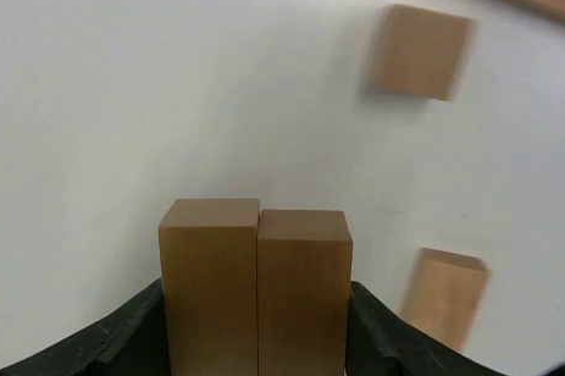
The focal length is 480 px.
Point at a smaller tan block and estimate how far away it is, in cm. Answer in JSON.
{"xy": [421, 42], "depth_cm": 14.3}
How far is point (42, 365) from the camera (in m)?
0.08
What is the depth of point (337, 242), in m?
0.12
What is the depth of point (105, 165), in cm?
19.1
